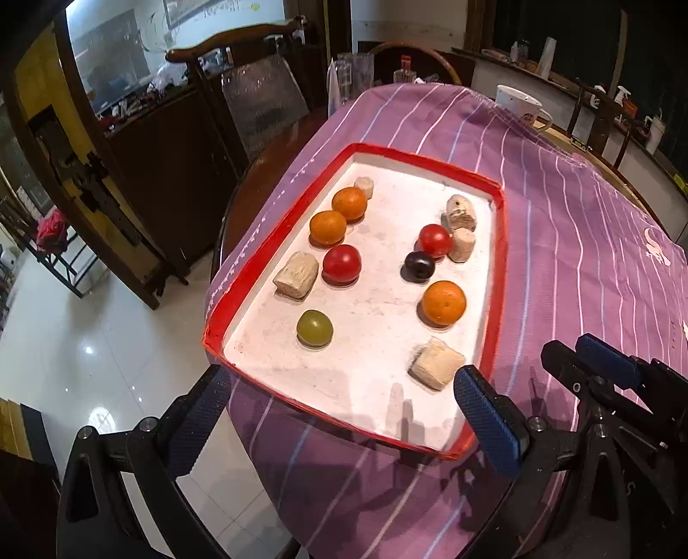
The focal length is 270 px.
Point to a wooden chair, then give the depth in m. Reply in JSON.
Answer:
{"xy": [258, 86], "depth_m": 0.486}

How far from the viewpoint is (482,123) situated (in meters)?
0.377

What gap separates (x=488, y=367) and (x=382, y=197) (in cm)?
21.3

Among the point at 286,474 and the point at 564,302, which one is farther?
the point at 564,302

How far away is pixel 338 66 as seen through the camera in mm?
397

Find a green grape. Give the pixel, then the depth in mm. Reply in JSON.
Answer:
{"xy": [315, 328], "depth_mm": 188}

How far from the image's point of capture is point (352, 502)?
0.140 meters

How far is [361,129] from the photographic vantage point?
343 millimetres

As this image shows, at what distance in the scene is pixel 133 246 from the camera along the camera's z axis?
2.838 ft

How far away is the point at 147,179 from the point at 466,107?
108.0 cm

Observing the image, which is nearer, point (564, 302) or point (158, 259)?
point (564, 302)

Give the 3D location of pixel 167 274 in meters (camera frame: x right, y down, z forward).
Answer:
(-0.924, -0.074, 1.168)

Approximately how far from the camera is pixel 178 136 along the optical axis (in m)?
0.741

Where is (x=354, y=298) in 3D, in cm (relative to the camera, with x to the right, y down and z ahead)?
(1.0, 0.8, 22.2)

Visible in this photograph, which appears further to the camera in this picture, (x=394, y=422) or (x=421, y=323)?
(x=421, y=323)

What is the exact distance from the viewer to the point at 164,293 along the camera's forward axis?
113.7 centimetres

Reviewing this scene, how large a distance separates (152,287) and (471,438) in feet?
4.780

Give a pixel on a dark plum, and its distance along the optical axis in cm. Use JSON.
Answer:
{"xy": [418, 267], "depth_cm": 21.4}

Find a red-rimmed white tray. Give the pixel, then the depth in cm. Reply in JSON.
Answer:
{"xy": [426, 161], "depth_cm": 29.1}

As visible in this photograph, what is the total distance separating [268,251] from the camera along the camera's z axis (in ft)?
0.762

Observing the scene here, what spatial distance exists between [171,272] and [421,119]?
133.3 cm

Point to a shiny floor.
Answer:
(65,344)
